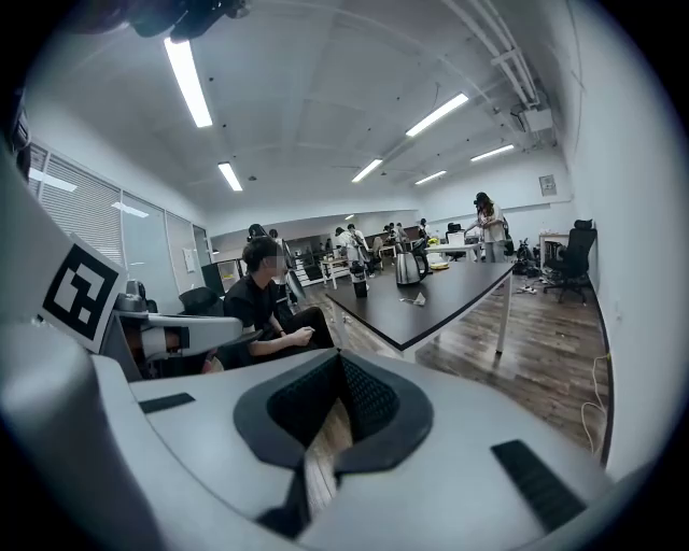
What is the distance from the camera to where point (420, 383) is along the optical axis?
6.3 cm

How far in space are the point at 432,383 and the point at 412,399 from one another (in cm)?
1.5

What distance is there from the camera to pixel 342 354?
0.10 metres

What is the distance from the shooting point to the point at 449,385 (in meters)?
0.06

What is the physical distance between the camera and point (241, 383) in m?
0.06

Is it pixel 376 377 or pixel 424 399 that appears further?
pixel 376 377

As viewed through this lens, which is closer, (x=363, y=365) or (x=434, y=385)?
(x=434, y=385)

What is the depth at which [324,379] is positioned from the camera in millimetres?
88

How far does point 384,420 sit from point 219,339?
149 mm

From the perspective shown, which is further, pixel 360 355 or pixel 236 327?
pixel 236 327

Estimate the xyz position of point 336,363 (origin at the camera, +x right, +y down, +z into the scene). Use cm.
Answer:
(-0.5, 5.8, 9.8)

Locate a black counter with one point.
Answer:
(464, 293)

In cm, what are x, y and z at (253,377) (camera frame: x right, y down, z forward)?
(-4.5, 5.1, 6.7)

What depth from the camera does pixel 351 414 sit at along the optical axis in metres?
0.09

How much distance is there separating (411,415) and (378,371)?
3.5 cm

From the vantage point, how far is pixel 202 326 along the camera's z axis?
11.1cm

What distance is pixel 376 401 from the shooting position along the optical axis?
70 millimetres
